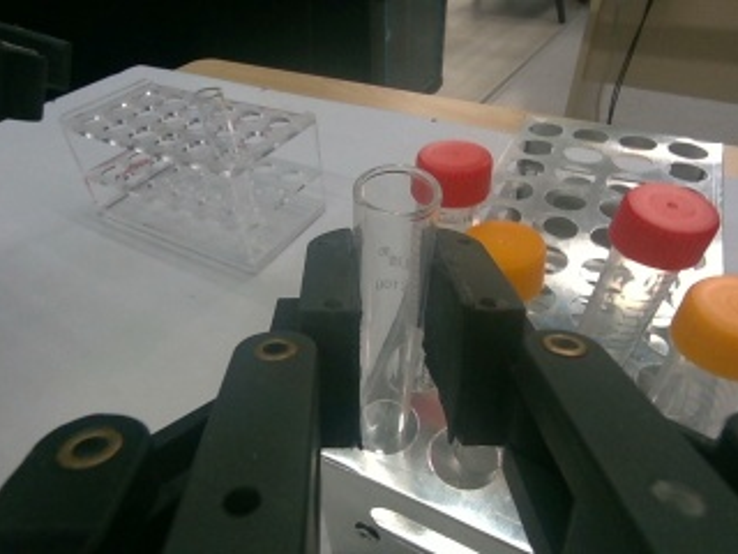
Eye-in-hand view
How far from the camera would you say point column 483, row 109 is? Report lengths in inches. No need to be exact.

That's 21 inches.

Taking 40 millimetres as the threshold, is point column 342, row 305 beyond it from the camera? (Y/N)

Y

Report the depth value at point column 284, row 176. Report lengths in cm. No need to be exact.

About 33 centimetres.

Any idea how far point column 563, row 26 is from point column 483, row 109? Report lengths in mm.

roughly 3082 millimetres

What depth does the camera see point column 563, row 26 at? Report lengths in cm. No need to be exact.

The depth is 309 centimetres.

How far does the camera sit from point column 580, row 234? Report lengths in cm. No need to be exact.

The camera is 21 centimetres from point column 580, row 234.

